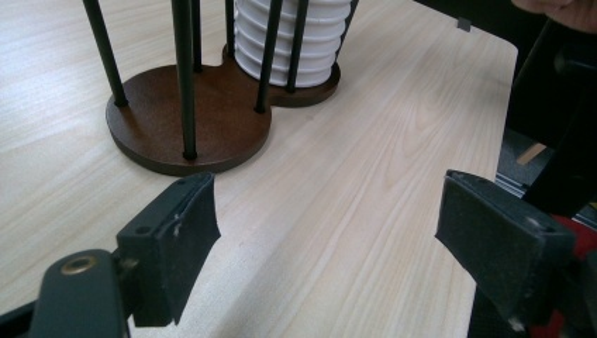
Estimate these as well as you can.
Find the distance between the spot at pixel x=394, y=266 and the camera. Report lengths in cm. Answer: around 17.8 centimetres
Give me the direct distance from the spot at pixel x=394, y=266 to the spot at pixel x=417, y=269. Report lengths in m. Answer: around 0.014 metres
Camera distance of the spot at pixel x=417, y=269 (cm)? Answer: around 17.9 centimetres
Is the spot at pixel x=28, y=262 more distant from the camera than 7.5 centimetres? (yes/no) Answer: yes
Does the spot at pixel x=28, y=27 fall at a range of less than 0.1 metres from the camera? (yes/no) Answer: no
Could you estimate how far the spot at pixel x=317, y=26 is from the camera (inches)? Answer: around 8.4 inches
